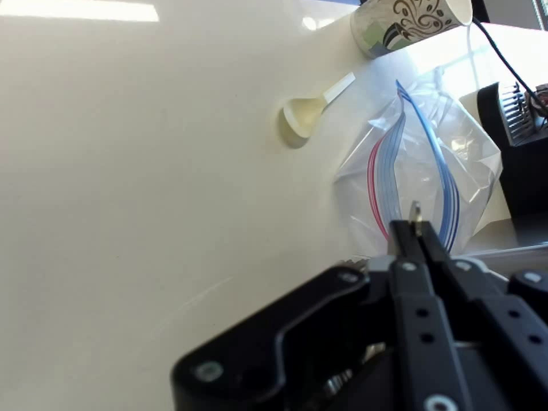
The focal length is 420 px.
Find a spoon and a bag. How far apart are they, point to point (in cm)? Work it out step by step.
Spoon: pixel (302, 110), depth ≈ 37.3 cm
Bag: pixel (422, 159), depth ≈ 37.3 cm
Difference across the image ≈ 11.5 cm
Depth difference = 37.3 - 37.3 = 0.0 cm
Total distance = √(difference across the image² + depth difference²) = √(11.5² + 0.0²) = 11.5 cm
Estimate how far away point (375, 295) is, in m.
0.12
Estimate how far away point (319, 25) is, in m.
0.43
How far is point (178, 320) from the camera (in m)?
0.26
